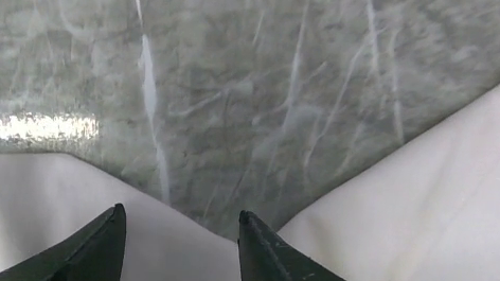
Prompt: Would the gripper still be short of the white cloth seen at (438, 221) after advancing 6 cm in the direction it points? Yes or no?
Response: No.

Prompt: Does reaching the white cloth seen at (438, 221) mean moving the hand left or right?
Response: right

